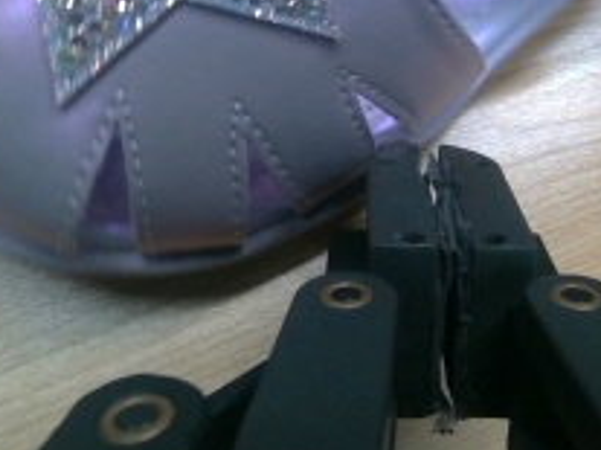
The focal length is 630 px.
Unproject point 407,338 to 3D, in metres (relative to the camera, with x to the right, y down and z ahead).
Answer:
(0.014, 0.014, 0.079)

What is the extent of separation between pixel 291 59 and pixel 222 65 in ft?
0.034

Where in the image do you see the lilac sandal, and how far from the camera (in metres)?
(164, 79), 0.091 metres

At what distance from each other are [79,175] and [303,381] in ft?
0.158

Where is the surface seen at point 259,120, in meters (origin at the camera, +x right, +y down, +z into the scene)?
(-0.006, -0.016, 0.096)

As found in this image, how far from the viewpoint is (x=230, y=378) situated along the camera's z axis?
0.353 ft

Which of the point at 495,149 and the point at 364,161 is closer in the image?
the point at 364,161

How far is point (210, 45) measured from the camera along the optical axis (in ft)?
0.301

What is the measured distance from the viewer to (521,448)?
77 mm

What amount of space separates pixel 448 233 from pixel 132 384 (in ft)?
0.143

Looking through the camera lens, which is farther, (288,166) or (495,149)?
(495,149)

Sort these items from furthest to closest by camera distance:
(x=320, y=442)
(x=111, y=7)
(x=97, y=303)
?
(x=97, y=303) > (x=111, y=7) > (x=320, y=442)

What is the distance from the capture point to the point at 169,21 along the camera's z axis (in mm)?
90

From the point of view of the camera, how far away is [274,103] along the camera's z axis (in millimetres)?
96

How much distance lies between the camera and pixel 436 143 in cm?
11.7

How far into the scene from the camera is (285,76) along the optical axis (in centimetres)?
9.6

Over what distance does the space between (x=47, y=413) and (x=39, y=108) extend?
0.048m

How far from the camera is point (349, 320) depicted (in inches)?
2.77
